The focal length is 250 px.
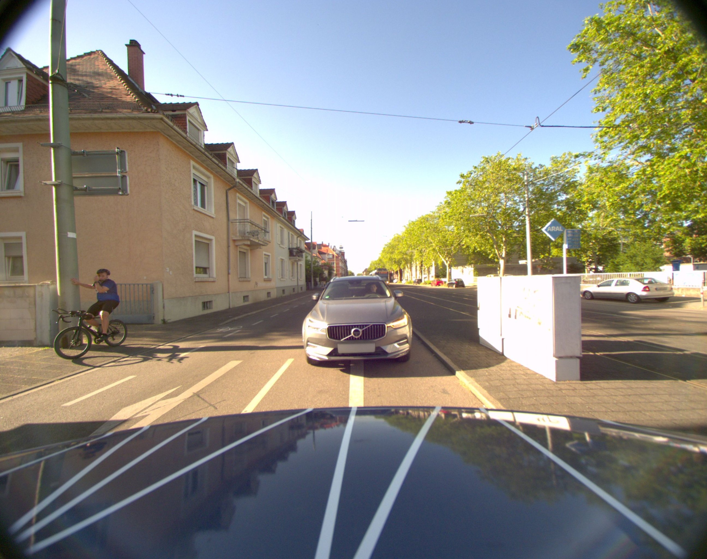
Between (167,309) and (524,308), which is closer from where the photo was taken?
(524,308)

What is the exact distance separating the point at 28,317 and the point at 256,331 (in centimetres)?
520

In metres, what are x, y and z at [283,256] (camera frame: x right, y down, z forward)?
(-7.05, -2.56, 24.54)

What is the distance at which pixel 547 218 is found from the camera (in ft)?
94.7

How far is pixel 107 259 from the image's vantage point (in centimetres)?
922

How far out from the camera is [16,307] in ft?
19.0

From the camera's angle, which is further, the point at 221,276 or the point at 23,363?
the point at 221,276

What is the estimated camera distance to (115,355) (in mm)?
5947

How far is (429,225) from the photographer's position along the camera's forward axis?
4103 centimetres

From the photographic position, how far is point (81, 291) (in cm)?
601

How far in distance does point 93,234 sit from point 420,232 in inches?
1653

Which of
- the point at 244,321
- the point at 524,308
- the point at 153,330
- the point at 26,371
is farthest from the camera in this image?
the point at 244,321

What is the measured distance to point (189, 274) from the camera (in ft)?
35.5

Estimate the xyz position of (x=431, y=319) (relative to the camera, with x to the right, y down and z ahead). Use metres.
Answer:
(2.84, 1.38, 9.16)

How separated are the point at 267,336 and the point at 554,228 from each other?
27.7 meters

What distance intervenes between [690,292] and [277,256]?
28083 millimetres

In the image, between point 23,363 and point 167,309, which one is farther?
point 167,309

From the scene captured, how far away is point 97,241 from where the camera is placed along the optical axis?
9.22 metres

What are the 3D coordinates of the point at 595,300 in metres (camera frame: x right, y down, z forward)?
(15.86, 1.20, 16.39)

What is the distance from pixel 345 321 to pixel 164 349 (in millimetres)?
5784

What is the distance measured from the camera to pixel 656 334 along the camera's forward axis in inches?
243

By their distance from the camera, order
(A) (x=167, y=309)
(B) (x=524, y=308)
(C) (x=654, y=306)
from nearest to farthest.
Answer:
(B) (x=524, y=308)
(A) (x=167, y=309)
(C) (x=654, y=306)

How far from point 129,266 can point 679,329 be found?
17.4 metres
